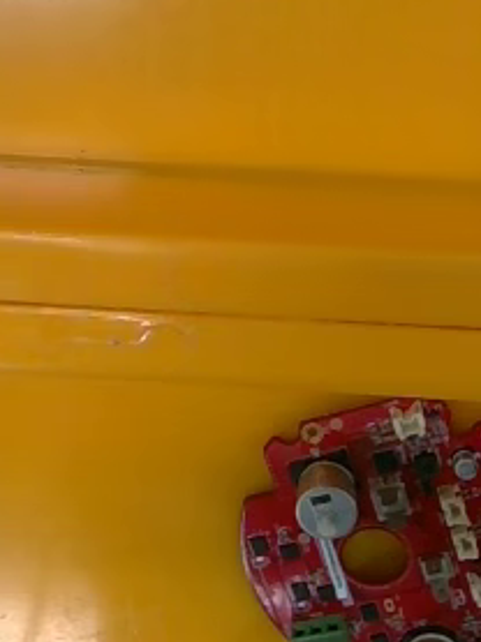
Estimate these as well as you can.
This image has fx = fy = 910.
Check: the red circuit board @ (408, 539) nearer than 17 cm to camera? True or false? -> False
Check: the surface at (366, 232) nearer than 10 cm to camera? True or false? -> False
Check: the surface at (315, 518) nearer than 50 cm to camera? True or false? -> True
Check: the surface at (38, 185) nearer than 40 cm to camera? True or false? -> True
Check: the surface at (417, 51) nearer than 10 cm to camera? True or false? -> False
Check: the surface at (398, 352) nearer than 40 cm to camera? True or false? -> True
